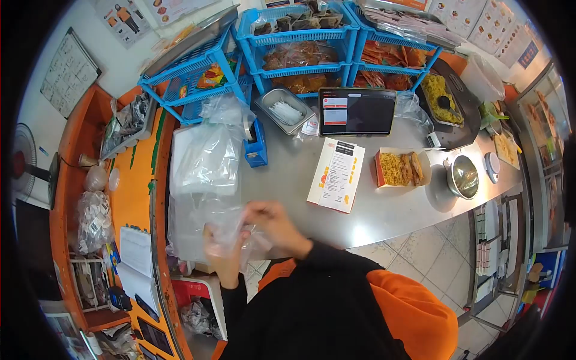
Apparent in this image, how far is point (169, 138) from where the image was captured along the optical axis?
71.2 centimetres

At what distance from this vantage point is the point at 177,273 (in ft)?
2.965

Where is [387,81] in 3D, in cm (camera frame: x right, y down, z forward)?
(37.7, -40.6, 60.5)

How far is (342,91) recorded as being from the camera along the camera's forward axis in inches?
19.20

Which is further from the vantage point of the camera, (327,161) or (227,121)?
(227,121)

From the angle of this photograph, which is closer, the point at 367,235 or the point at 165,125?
the point at 367,235

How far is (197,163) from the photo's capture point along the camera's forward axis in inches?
21.31

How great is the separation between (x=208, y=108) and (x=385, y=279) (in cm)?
70.0

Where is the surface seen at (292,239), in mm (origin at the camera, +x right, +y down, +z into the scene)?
(-4, 100, 300)

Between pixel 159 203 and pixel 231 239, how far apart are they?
0.578 m

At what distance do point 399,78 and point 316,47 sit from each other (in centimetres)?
36.0

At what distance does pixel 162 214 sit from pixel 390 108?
3.203ft

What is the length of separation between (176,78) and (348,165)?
2.212 ft

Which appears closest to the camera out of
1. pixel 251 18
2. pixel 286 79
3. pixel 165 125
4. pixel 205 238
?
pixel 205 238

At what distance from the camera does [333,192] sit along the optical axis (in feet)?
1.400

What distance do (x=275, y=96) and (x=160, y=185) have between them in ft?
1.980

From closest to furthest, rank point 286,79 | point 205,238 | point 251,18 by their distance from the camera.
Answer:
point 205,238, point 251,18, point 286,79

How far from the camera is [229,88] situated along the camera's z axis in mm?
477

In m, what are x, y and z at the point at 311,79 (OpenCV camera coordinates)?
(0.064, -0.381, 0.620)

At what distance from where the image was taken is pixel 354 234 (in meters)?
0.558

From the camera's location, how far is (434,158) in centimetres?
53.9

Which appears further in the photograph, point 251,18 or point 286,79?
point 286,79

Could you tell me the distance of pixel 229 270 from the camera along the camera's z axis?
290mm
